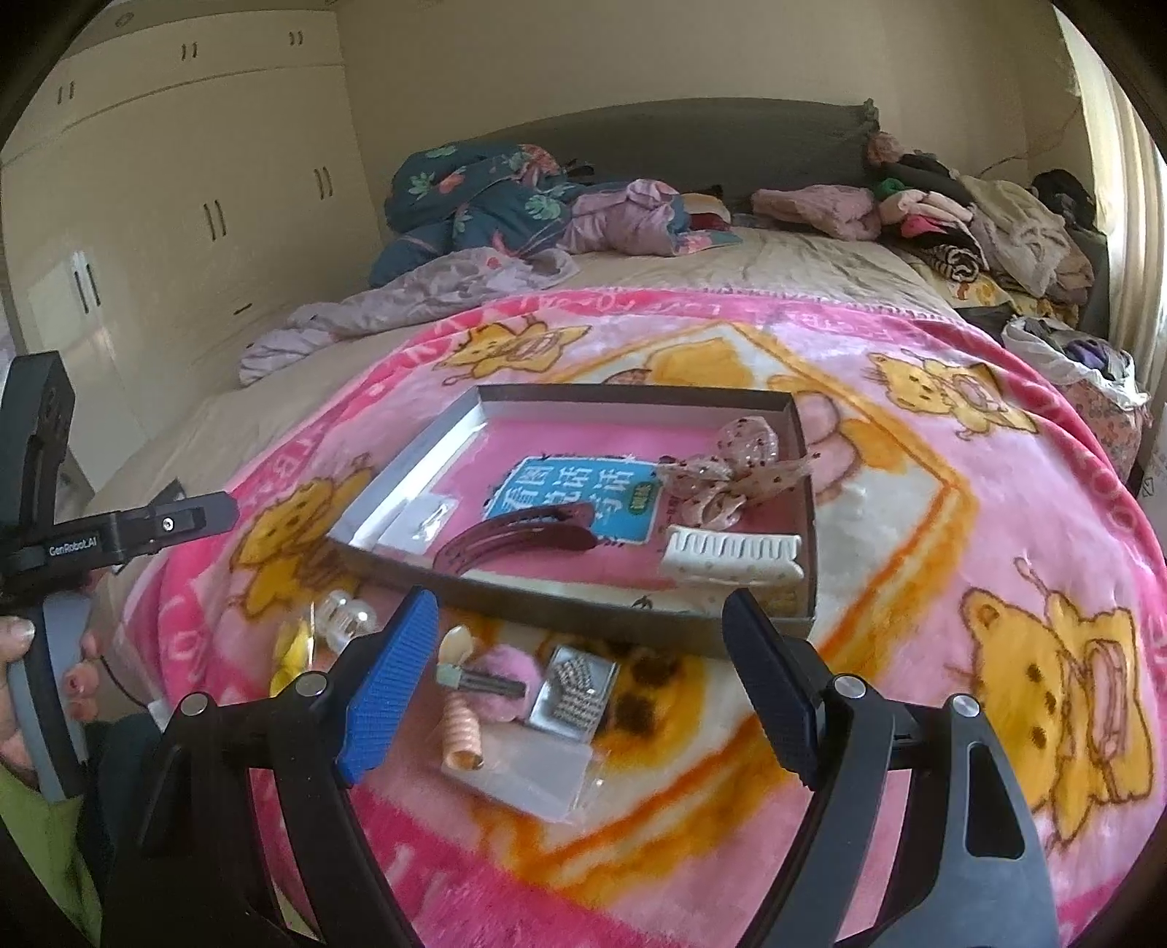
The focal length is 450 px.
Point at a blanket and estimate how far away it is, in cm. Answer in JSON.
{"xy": [459, 281], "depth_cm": 98.5}
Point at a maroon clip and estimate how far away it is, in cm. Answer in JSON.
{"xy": [537, 528], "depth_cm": 27.9}
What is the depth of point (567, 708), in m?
0.189
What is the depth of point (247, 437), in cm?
61.4
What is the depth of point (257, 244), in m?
1.691
